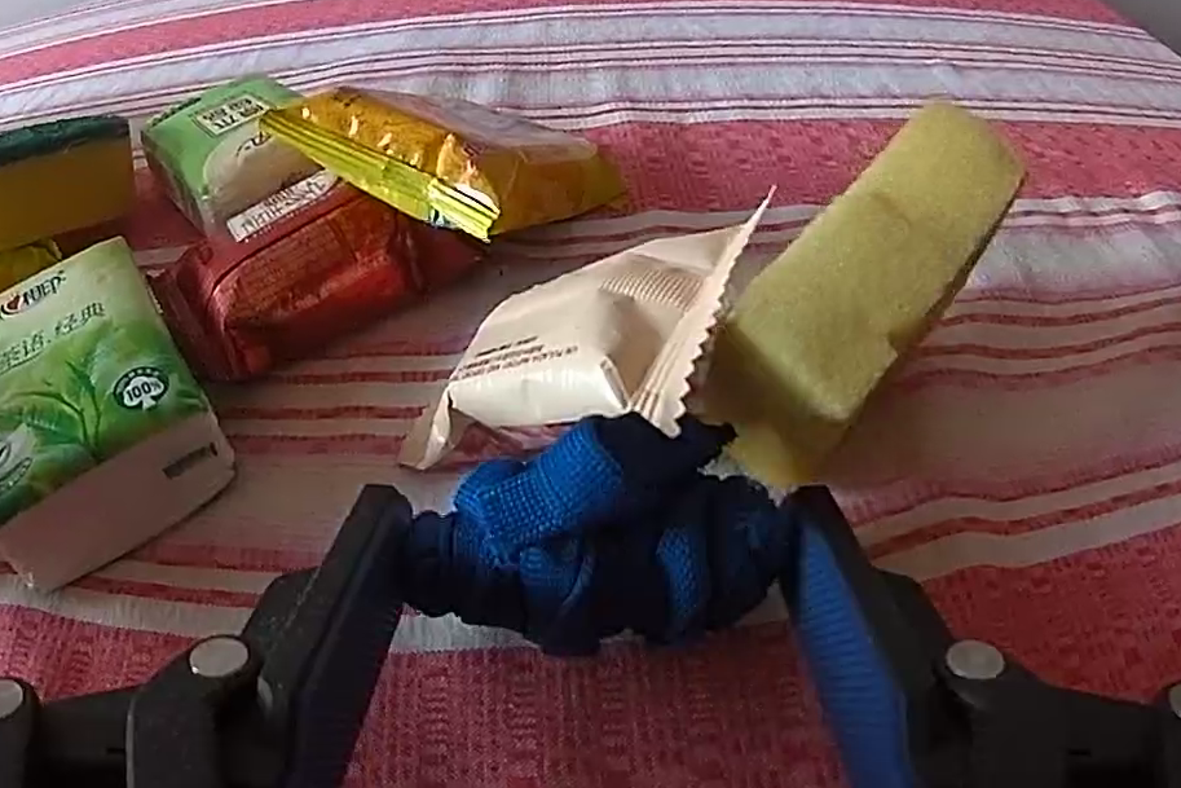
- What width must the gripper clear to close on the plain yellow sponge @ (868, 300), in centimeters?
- 2.5 cm
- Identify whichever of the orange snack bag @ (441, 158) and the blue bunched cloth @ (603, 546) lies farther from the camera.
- the orange snack bag
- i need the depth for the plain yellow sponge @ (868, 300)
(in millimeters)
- 112 mm
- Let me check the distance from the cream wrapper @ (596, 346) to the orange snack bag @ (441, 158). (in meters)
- 0.061 m
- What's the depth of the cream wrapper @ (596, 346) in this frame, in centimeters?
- 11.3 cm
